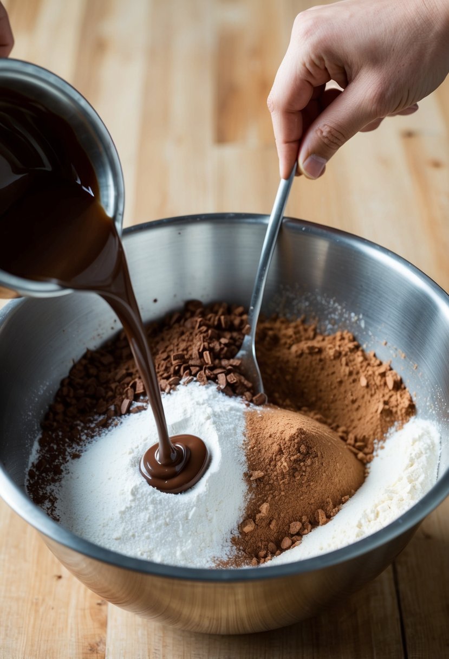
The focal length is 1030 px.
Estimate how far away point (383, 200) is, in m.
0.843
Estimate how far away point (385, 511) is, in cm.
57.4
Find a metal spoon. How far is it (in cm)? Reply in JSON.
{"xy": [261, 283], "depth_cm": 66.4}
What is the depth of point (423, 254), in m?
0.794
